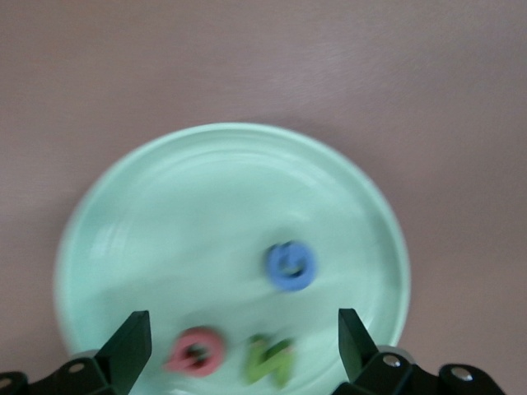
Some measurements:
Would you mind estimating how wide the blue letter at pixel <290, 265> is?
A. 49 millimetres
B. 31 millimetres
-> B
How far are the green letter at pixel <269, 359> and the pale green plate at pixel <165, 206> from each other?
A. 473 millimetres
B. 298 millimetres
C. 188 millimetres
D. 119 millimetres
-> D
